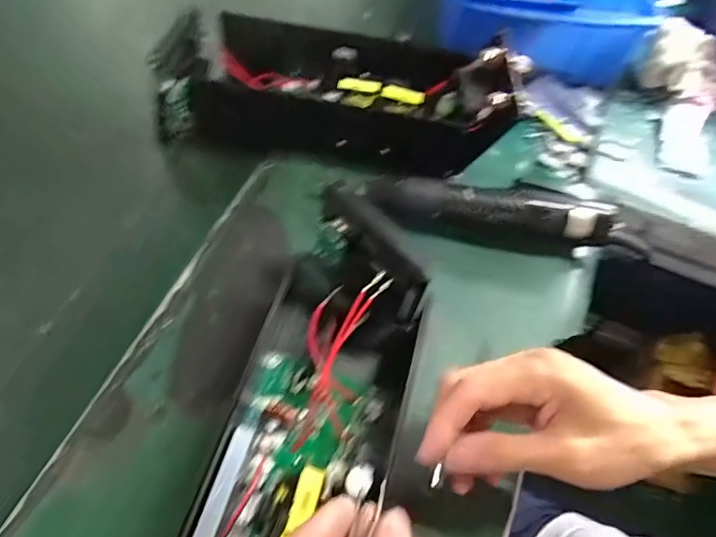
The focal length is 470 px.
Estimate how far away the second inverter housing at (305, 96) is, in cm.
44.6
